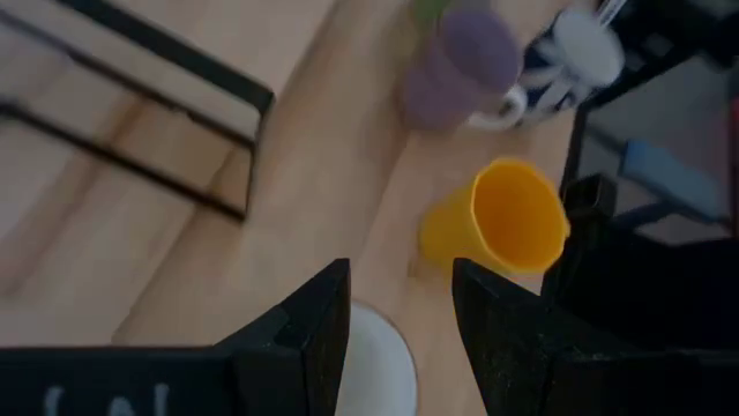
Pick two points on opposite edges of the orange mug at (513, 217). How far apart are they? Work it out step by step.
Actual size ≈ 12.1 cm
Edge pixels: (423, 217), (566, 217)
Size in pixels = 566 - 423 = 143 px
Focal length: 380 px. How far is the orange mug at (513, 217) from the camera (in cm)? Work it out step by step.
Depth = focal length × actual size / size in pixels = 380 × 12.1 / 143 = 32.2 cm
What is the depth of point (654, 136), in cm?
210.1
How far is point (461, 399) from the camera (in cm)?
34.8
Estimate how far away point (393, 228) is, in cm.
36.1
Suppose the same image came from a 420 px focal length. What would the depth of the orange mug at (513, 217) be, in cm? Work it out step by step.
Depth = focal length × actual size / size in pixels = 420 × 12.1 / 143 = 35.5 cm
